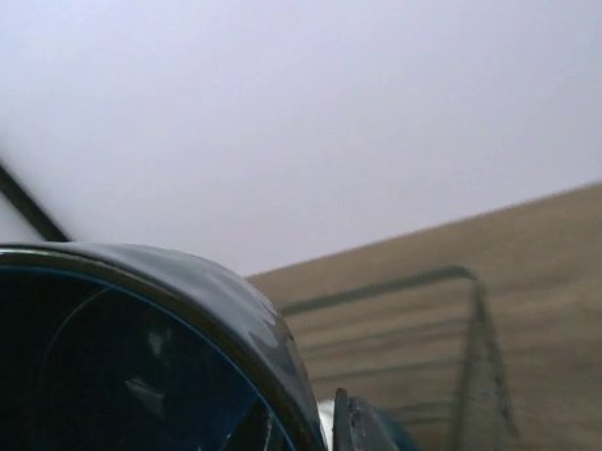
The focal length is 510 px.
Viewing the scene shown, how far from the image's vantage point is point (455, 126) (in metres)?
0.52

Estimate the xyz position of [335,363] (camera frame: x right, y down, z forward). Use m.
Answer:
(0.033, 0.134, 0.491)

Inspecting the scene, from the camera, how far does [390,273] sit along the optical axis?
22.39 inches

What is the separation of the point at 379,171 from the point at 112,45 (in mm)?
358

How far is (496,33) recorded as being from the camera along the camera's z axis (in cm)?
45.2

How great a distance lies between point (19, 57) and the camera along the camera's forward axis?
2.293 feet

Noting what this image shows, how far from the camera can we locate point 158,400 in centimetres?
14.5

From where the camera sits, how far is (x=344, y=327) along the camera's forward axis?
1.751 ft

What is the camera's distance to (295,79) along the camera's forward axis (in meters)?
0.56

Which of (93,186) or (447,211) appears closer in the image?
(447,211)

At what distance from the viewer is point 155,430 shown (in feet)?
0.48

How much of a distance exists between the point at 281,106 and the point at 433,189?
19.5 cm

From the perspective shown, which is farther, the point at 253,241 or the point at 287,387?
the point at 253,241

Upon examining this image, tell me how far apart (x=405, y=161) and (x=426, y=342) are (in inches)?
8.32

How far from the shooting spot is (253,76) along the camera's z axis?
57.4 centimetres

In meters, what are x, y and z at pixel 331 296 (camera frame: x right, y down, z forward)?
(0.035, 0.084, 0.599)

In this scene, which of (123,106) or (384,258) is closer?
(384,258)

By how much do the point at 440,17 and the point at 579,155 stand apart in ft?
0.61

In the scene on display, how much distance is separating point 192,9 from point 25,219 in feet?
1.81

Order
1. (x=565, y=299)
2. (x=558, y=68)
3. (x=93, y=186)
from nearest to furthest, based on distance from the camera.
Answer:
(x=565, y=299) < (x=558, y=68) < (x=93, y=186)

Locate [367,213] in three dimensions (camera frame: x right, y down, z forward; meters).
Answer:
(0.082, -0.015, 0.629)

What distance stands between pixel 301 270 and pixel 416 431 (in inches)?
14.00

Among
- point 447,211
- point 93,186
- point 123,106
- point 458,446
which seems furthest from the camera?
point 93,186
